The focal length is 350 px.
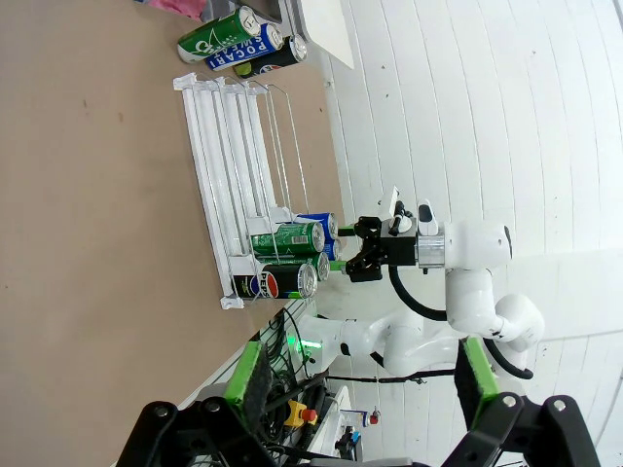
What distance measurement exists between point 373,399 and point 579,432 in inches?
96.56

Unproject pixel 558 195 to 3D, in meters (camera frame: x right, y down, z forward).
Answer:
(1.346, -0.229, 1.572)

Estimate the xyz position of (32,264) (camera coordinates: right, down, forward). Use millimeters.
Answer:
(-282, 27, 280)

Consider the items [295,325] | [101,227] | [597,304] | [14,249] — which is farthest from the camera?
[597,304]

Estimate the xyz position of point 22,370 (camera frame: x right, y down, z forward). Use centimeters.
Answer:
(-28.9, 13.4, 25.1)

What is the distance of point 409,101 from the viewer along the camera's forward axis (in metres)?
1.81

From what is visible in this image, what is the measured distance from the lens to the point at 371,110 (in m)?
1.91

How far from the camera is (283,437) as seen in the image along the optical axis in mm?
936

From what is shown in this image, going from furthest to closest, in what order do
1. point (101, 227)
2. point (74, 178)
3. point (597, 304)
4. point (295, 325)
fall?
point (597, 304) → point (295, 325) → point (101, 227) → point (74, 178)

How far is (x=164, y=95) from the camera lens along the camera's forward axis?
460 mm

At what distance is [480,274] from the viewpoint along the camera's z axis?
601mm

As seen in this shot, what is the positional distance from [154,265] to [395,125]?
172.2cm

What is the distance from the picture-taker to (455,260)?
1.927 ft

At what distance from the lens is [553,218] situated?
1.61m

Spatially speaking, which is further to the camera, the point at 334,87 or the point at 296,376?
the point at 334,87

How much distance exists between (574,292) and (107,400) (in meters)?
2.20

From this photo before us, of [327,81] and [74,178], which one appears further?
[327,81]

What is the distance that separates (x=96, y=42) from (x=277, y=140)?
48.0cm

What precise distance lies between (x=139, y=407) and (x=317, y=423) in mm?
893

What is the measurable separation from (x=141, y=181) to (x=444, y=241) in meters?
0.49

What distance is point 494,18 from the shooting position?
4.880 ft

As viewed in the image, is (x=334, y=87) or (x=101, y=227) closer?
(x=101, y=227)

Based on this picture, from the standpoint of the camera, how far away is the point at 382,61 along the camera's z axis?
5.942ft
